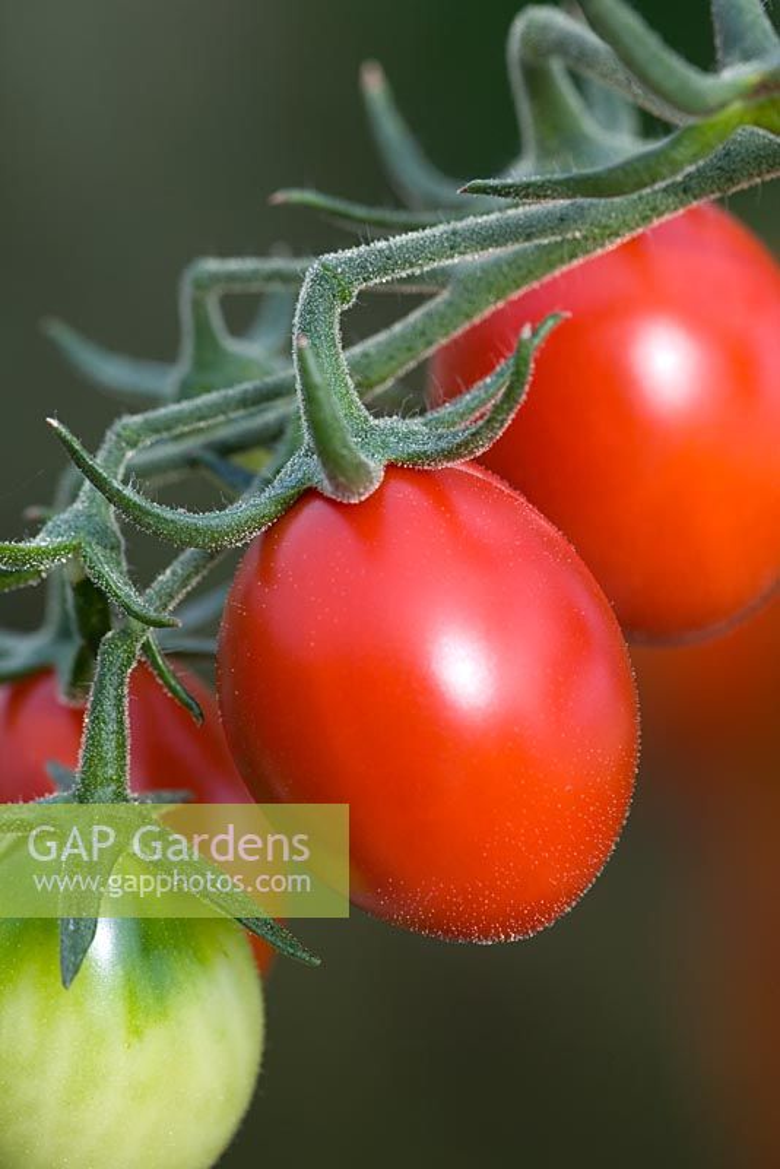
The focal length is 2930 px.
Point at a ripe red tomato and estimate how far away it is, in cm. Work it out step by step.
Pixel: (434, 699)
Opposite edges: (311, 493), (557, 914)
Size in the image = sqrt((557 - 311)^2 + (914 - 493)^2) = 488 px
Physical size ≈ 3.5 cm
Distance = focal length * physical size / size in the image = 2930 * 3.5 / 488 = 21.0 cm
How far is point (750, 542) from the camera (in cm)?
24.6
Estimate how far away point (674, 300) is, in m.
0.248
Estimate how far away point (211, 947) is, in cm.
22.8
